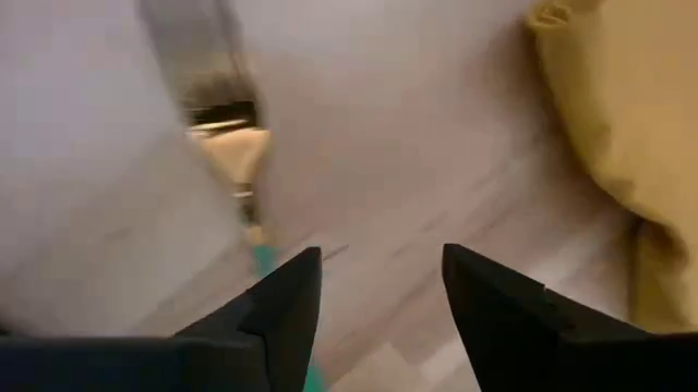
[request] If the hand keeps moving straight where it points, how far until the fingertips are level with the yellow cloth seen at (616, 44)?
A. 3.5 cm
B. 2.2 cm
C. 1.3 cm
D. 5.6 cm
[reply] D
[request] How far up or down in the gripper frame must the TCP shift to be aligned with the yellow cloth seen at (616, 44)?
A. down: 6.6 cm
B. up: 6.6 cm
[reply] B
[request] Compute the lateral displacement of the yellow cloth seen at (616, 44) from the center of the fingertips.
A. right: 9.5 cm
B. left: 9.5 cm
[reply] A
